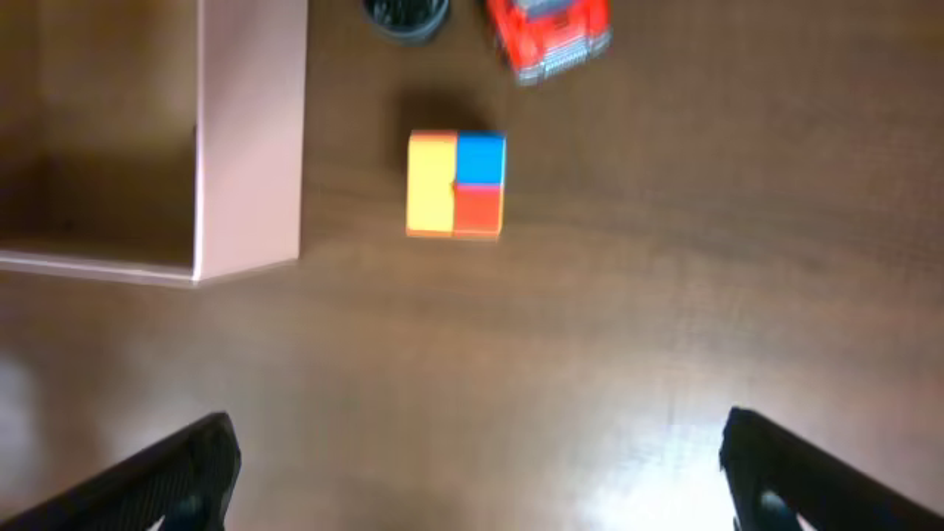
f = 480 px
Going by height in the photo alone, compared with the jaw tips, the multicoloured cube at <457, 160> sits higher.
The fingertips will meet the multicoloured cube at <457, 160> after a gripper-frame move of 0.6 cm to the left, 1.6 cm up and 18.2 cm forward.
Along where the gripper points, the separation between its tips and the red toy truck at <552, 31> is 20.8 cm.
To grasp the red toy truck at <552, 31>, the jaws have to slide right.
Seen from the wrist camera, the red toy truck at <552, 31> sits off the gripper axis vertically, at 7.8 cm up.
